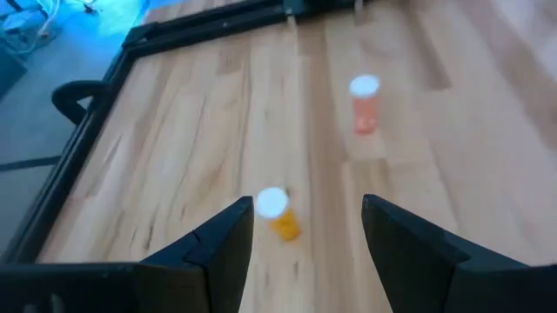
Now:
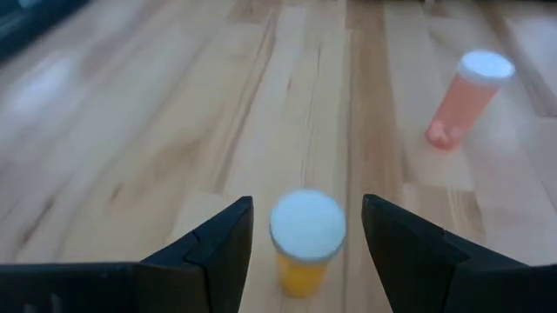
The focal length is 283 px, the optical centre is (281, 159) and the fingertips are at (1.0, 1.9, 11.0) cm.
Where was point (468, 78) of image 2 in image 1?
[357, 97]
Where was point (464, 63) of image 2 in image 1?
[352, 89]
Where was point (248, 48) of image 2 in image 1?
[234, 93]
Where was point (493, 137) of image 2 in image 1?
[400, 116]
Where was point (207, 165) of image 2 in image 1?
[227, 183]
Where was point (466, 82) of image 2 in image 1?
[359, 99]
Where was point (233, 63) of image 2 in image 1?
[227, 108]
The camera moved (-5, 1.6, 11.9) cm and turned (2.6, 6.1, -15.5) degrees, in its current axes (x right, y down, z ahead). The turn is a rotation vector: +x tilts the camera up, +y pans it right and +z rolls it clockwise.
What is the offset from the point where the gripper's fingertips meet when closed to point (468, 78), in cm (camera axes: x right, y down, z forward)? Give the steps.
In image 1: (357, 97)
Lens distortion: small
With the camera's turn undone = (357, 97) rotated by (-2.6, -6.1, 15.5) degrees = (337, 129)
Shift in x = 337 − 468 = -131 px
Pixels from centre = 337 − 281 = 56 px
Depth = (focal length × move right − pixels from centre × move ahead) / shift = (283 × (-5) − 56 × 11.9) / (-131) = (-1415 − 666.4) / (-131) = -2081.4 / (-131) = 15.9 cm
Right of the camera = (x − centre x) × depth / focal length = (468 − 281) × 15.9 / 283 = 10.5 cm
Down from the camera = (y − centre y) × depth / focal length = (78 − 159) × 15.9 / 283 = -4.6 cm
From the fingertips = (right, down, depth) − fingertips = (10.5, -4.6, 15.9) − (1.0, 1.9, 11.0) = (9.5, -6.5, 4.9) cm
Between the fingers? no
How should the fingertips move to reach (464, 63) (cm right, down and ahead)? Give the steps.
In image 1: (352, 89)
Lens distortion: small
With the camera's turn undone = (352, 89) rotated by (-2.6, -6.1, 15.5) degrees = (334, 121)
Shift in x = 334 − 464 = -130 px
Pixels from centre = 334 − 281 = 53 px
Depth = (focal length × move right − pixels from centre × move ahead) / shift = (283 × (-5) − 53 × 11.9) / (-130) = (-1415 − 630.7) / (-130) = -2045.7 / (-130) = 15.7 cm
Right of the camera ≈ 10.3 cm
Down from the camera ≈ -5.5 cm
From the fingertips = (right, down, depth) − fingertips = (10.3, -5.5, 15.7) − (1.0, 1.9, 11.0) = (9.3, -7.4, 4.7) cm
Between the fingers? no
